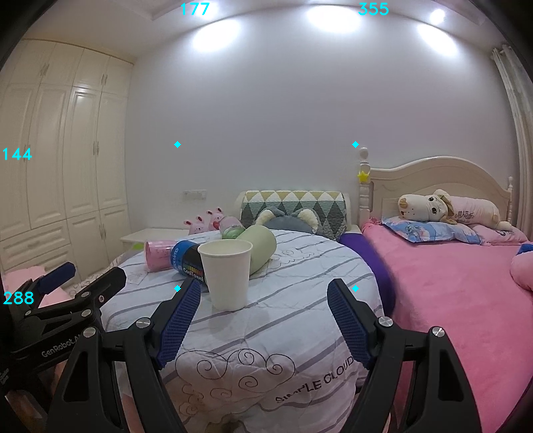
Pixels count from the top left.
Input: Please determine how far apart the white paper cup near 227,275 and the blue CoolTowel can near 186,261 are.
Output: 11.8 cm
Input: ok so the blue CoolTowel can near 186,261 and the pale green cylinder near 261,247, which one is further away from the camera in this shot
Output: the pale green cylinder
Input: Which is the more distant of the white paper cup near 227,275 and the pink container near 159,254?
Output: the pink container
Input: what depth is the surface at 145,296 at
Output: 27.5 cm
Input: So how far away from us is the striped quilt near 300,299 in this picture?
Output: 27.1 cm
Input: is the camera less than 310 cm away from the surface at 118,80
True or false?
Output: true
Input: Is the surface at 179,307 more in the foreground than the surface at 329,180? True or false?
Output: true
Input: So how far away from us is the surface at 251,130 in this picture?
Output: 134.5 cm
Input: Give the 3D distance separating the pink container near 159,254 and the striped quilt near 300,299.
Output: 27.1 cm
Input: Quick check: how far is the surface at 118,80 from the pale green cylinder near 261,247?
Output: 252.1 cm
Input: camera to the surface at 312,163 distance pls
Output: 128.9 cm
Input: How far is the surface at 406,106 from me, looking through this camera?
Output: 99.4 cm
